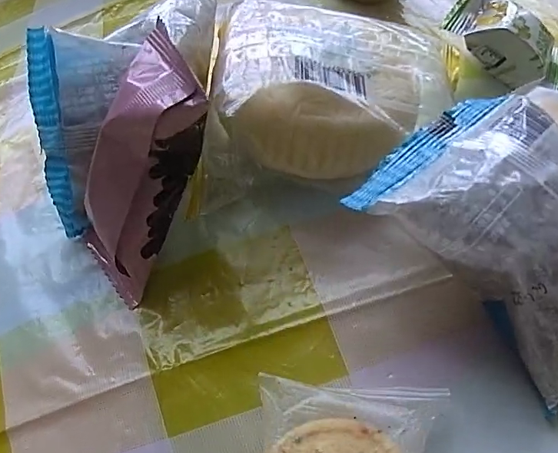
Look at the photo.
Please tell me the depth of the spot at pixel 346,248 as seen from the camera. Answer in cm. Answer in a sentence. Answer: The distance between the lens and the spot at pixel 346,248 is 15.4 cm.
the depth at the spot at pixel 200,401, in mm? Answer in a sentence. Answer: The range from the camera to the spot at pixel 200,401 is 129 mm.
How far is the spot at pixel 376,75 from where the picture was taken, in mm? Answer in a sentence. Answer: The depth of the spot at pixel 376,75 is 149 mm.
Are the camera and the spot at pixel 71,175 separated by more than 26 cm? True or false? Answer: False.
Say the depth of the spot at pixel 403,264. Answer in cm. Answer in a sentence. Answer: The spot at pixel 403,264 appears at a camera distance of 14.9 cm.
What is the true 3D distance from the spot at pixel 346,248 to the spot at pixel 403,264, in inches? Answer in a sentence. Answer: In the real scene, the spot at pixel 346,248 and the spot at pixel 403,264 are separated by 0.8 in, point to point.
